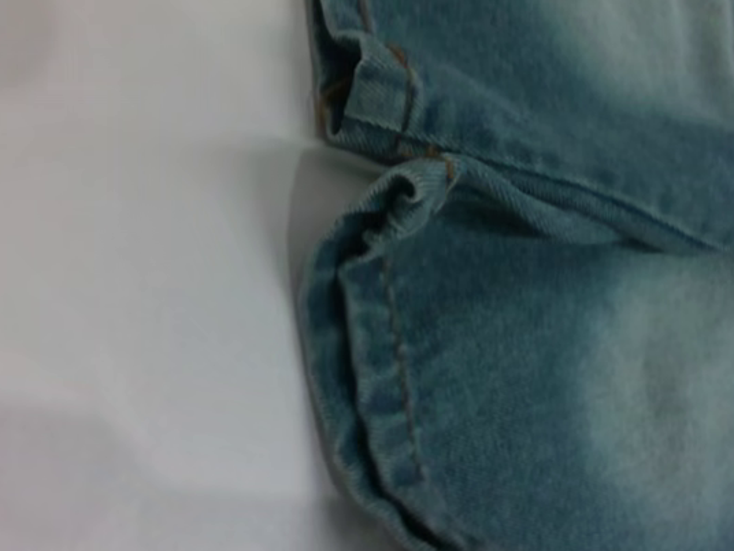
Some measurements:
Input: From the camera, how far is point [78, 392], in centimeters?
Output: 15.5 centimeters
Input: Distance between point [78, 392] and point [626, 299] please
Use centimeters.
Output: 18.7 centimeters
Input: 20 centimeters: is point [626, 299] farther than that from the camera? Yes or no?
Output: yes
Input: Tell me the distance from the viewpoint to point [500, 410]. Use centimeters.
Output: 23.0 centimeters
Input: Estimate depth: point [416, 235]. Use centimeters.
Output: 21.7 centimeters
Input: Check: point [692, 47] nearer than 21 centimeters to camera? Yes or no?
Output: no
